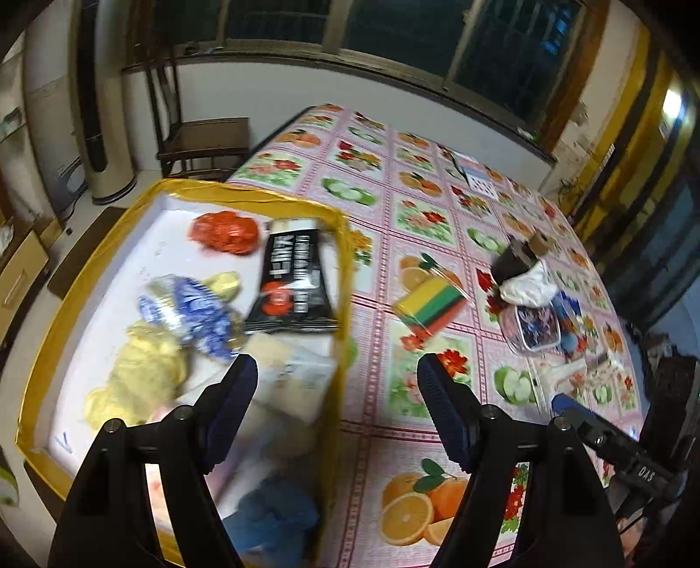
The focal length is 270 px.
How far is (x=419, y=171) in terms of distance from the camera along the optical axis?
509mm

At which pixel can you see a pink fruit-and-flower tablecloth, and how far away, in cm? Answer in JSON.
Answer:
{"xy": [393, 209], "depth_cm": 38.9}

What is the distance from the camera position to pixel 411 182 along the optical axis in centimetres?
46.4

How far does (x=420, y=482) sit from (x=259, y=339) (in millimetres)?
171

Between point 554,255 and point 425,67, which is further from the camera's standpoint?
point 425,67

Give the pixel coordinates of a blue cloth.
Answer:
(275, 515)

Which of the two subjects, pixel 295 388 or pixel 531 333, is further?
pixel 531 333

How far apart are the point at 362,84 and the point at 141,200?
4.258 feet

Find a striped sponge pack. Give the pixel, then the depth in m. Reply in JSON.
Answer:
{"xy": [431, 301], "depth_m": 0.268}

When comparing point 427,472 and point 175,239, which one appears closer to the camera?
point 427,472

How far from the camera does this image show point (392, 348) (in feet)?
0.802

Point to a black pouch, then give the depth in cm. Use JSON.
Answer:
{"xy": [295, 279], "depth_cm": 21.1}

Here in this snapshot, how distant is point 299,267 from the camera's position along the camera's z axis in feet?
0.707

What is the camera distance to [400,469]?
0.172m

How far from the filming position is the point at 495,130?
1090mm

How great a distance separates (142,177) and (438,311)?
84.12 inches

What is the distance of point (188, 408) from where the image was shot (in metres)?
0.072

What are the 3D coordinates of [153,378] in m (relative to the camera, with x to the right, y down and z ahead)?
(-0.116, 0.058, 0.135)

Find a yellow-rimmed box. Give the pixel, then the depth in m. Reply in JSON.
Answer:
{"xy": [345, 261], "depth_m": 0.239}

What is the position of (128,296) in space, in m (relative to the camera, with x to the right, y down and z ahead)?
(-0.193, 0.009, 0.197)

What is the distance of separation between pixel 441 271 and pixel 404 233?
0.074 m

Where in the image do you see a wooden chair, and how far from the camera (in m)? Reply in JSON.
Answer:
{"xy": [201, 140], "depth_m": 0.975}

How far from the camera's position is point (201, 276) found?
0.758 feet
